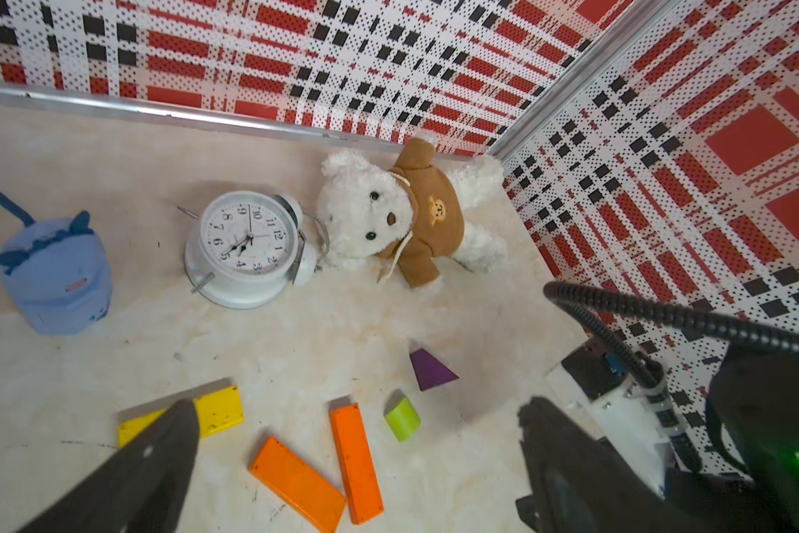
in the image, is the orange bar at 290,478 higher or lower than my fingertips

Lower.

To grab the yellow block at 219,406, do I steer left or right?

Left.

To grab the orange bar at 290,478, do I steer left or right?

Left.

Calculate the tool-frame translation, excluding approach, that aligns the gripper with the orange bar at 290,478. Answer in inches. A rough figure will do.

Left 2 in / down 9 in.

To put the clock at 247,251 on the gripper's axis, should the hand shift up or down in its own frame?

Down.

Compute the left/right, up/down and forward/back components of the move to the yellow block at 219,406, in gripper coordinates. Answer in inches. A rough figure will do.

Left 5 in / down 7 in / forward 5 in.

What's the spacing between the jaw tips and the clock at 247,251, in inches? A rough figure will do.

~11 in.

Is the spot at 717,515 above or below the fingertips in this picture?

Below.

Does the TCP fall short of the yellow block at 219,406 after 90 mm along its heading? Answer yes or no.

Yes.

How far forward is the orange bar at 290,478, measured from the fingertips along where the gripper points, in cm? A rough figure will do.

~11 cm.

